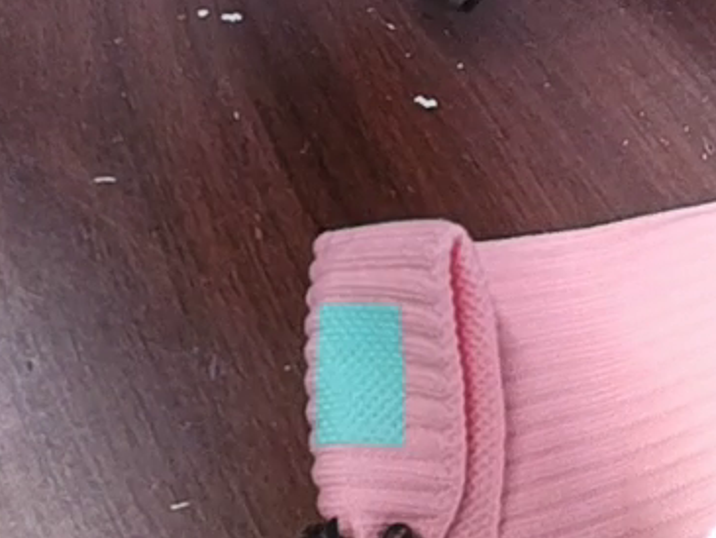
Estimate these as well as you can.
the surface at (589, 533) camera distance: 106 mm
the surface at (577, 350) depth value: 121 mm
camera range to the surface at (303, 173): 133 mm
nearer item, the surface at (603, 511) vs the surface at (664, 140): The surface at (603, 511)
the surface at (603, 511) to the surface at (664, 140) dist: 92 mm
